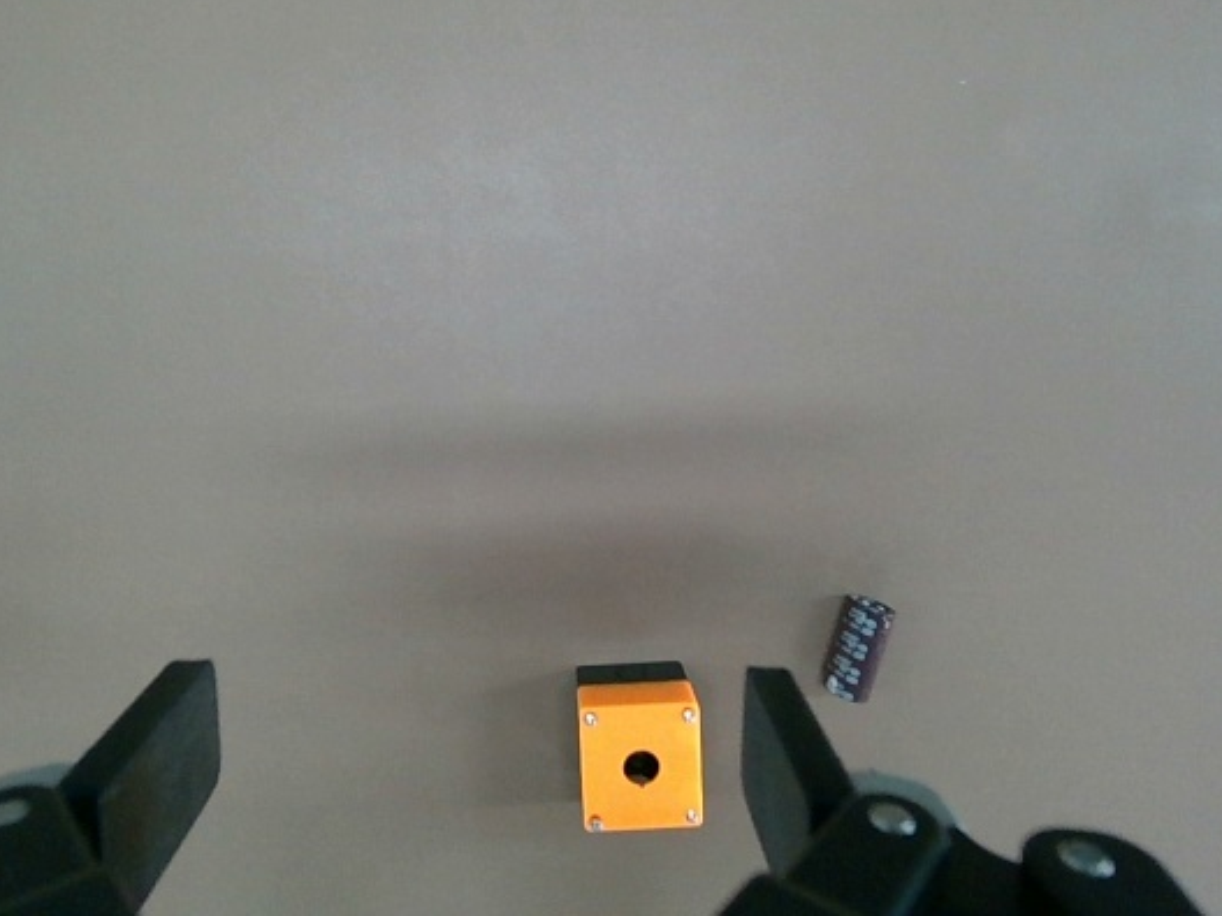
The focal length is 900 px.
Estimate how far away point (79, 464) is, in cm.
57.9
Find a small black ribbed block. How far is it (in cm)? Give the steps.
Pixel: (861, 645)
Opposite edges: (839, 699), (871, 599)
Apparent size = √((871 - 839)² + (699 - 599)²) = 105 px
Real size ≈ 6.7 cm
Depth = focal length × real size / apparent size = 900 × 6.7 / 105 = 57.4 cm
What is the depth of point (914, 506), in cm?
58.6
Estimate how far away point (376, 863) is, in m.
0.602
